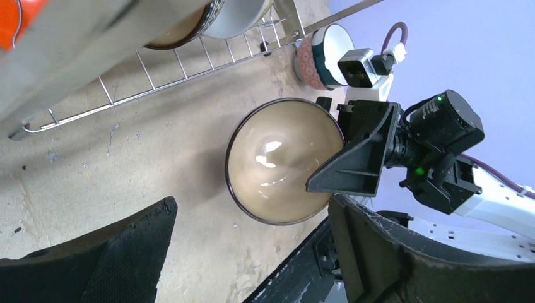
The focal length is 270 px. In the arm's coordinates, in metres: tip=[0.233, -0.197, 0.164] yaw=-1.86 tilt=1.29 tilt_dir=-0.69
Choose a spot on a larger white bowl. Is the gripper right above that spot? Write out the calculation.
Larger white bowl: pixel (223, 29)
Spot straight below the gripper: (118, 208)
Gap right in the image ≈ 0.031 m
Gap up in the image ≈ 0.163 m
Image right, in the arm's axes = (cos(yaw), sin(yaw)) = (cos(-1.86), sin(-1.86)) = (-0.285, -0.958)
Image up, in the arm's axes = (-sin(yaw), cos(yaw)) = (0.958, -0.285)
Move = gap right × image right + gap up × image up = 0.031 × (-0.285, -0.958) + 0.163 × (0.958, -0.285) = (0.147, -0.076) m
Target = tip + move = (0.233, -0.197) + (0.147, -0.076) = (0.380, -0.273) m
Distance to move = √(0.147² + (-0.076)²) = 0.165 m
Lined up (within 0.02 m)? 0.165 ≥ 0.02, so no
